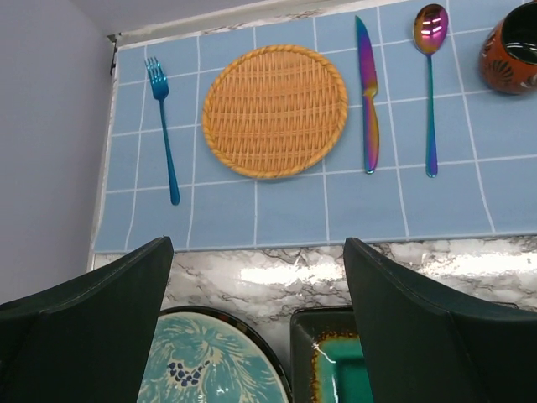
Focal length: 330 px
**If the woven disc seen at (x=274, y=108) tows the mug seen at (x=508, y=58) behind it, which way is the pair heading in the image, right or left?**
left

**Which way must the camera pan, right or left, for the mug seen at (x=508, y=58) to leave the frame without ever passing the middle?**
left

